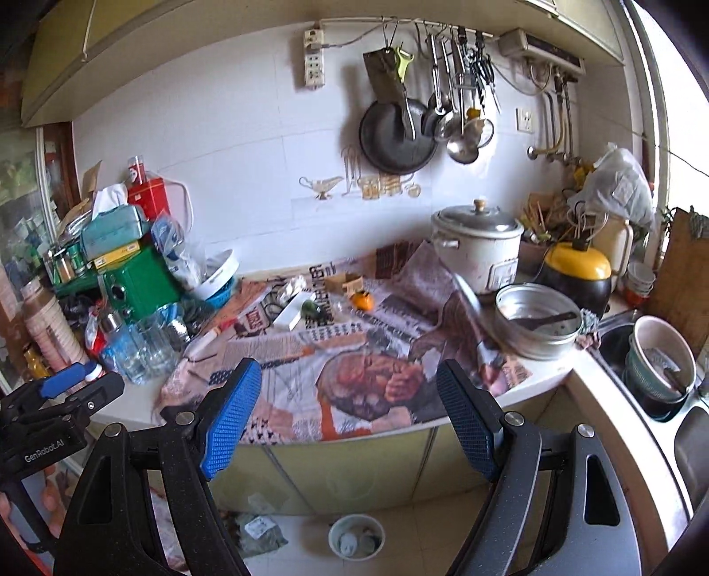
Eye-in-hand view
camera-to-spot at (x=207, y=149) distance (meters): 0.657
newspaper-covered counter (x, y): (x=309, y=353)
